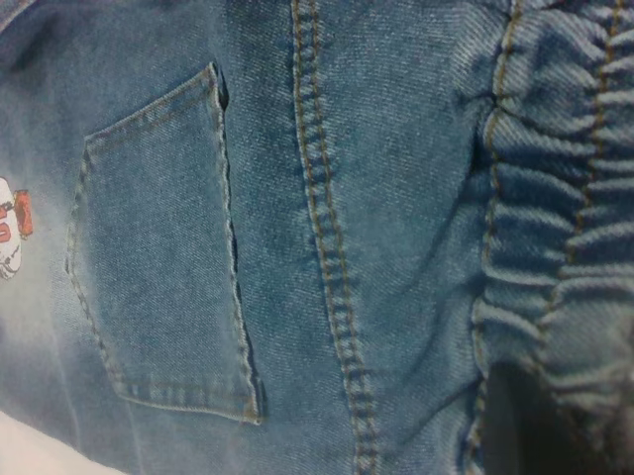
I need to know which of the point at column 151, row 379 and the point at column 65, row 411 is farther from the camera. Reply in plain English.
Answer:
The point at column 65, row 411 is further.
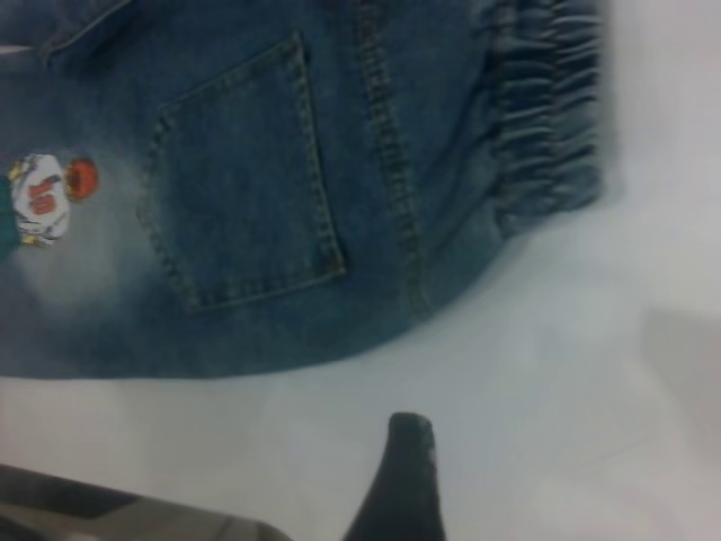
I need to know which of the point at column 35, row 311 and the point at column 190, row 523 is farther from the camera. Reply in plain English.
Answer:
The point at column 35, row 311 is further.
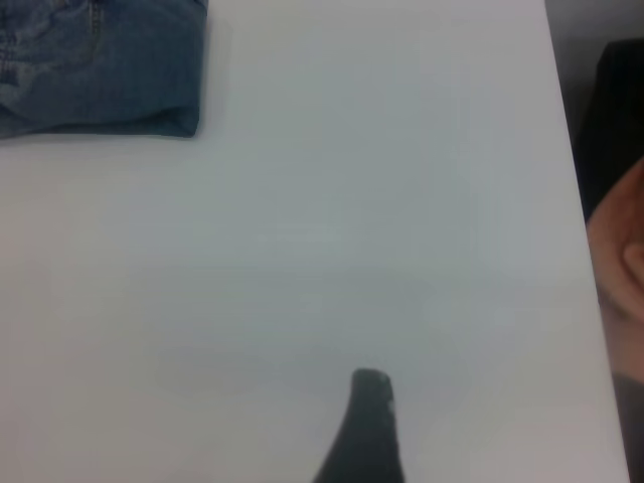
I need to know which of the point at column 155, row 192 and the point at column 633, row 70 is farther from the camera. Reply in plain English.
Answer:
The point at column 633, row 70 is further.
